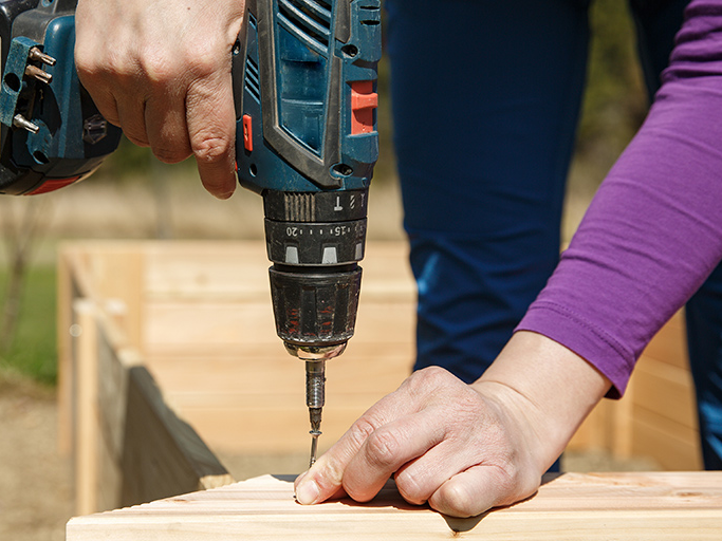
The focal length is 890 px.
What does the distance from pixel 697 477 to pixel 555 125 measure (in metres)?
0.63

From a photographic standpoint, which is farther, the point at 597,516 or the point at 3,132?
the point at 3,132

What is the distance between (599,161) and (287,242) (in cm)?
906

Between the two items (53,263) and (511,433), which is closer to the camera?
(511,433)

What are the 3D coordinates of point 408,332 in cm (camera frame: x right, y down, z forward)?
(20, 27, 384)

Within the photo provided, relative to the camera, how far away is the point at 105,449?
2114 mm

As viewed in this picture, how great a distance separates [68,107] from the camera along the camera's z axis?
3.70ft

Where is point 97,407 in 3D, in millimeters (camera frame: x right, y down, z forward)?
(-698, 363, 2314)

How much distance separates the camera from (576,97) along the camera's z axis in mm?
1431

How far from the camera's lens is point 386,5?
1485mm

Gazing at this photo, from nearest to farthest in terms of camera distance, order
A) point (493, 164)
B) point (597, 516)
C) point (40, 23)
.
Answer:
point (597, 516)
point (40, 23)
point (493, 164)

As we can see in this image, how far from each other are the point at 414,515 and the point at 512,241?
2.29 ft

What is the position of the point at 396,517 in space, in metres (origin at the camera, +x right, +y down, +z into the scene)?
(0.03, 0.20, 0.74)

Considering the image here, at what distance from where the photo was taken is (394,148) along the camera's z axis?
1.52 m

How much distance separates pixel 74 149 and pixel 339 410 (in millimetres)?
2698

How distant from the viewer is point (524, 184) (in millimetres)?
1371

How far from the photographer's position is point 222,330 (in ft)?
12.2

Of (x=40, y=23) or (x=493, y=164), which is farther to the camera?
(x=493, y=164)

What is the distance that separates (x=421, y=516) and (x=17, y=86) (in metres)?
0.76

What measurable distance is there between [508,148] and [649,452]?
2.82 m

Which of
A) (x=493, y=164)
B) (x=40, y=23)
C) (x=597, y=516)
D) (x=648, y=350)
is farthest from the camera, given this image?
(x=648, y=350)

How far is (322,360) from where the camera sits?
0.99m

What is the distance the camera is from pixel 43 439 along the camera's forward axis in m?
3.92
